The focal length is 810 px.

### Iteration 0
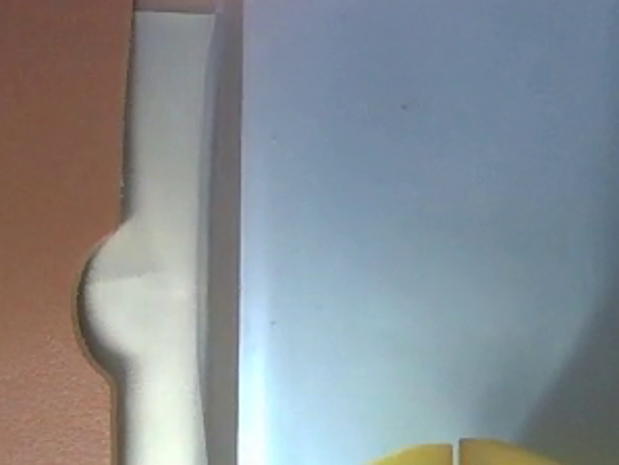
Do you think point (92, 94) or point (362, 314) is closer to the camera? point (362, 314)

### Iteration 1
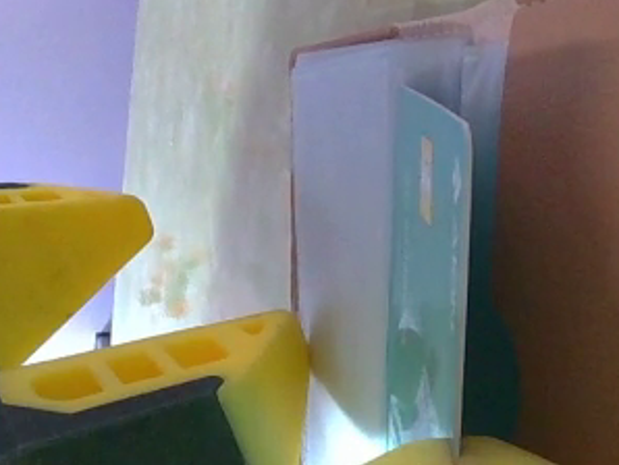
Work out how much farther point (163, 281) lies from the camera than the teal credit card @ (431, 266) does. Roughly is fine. 12 inches
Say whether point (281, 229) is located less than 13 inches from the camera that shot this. yes
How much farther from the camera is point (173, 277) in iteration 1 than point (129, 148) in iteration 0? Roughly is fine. 10 inches
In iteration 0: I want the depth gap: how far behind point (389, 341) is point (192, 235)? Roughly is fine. 1 inch
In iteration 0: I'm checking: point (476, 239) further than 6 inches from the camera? no
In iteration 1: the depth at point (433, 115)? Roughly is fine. 4 inches
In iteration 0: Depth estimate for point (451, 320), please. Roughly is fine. 4 inches
